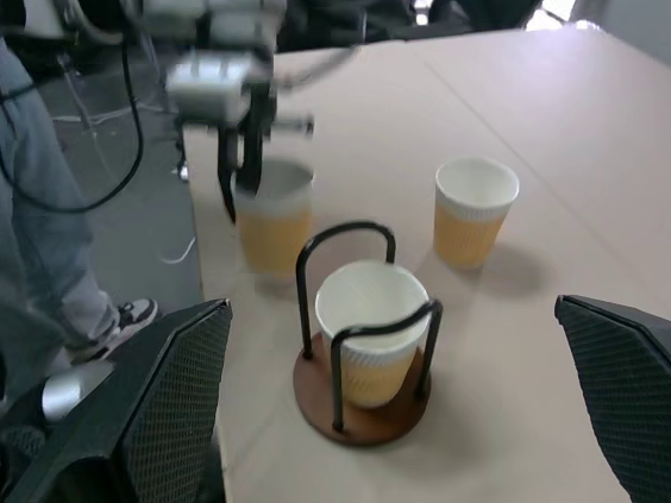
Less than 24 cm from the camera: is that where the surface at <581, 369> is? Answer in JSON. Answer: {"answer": true}
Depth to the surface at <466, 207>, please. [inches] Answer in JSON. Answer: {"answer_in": 15.4}
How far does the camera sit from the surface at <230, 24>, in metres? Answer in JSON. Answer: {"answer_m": 0.336}
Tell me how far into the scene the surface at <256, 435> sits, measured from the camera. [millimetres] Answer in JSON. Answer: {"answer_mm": 331}
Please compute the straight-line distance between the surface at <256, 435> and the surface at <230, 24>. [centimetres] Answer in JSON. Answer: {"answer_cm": 29.3}
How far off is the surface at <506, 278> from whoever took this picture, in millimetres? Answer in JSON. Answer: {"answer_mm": 430}
